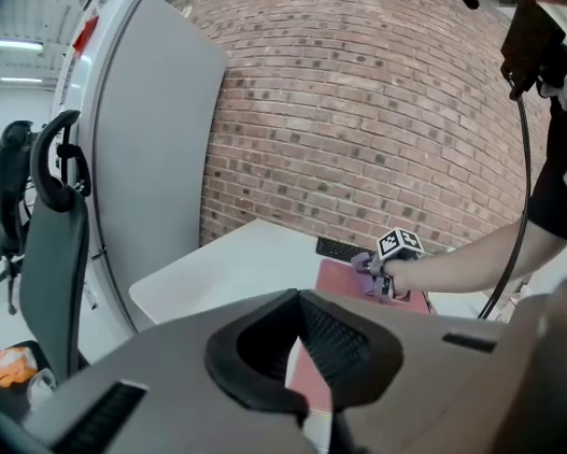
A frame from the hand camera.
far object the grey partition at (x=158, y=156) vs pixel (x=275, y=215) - pixel (x=275, y=215)
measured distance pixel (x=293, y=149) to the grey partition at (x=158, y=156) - 52 centimeters
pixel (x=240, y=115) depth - 66 centimeters
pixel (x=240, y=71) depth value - 58 centimeters
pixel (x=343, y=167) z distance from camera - 60 centimeters
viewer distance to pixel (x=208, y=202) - 86 centimeters
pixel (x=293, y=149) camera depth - 64 centimeters
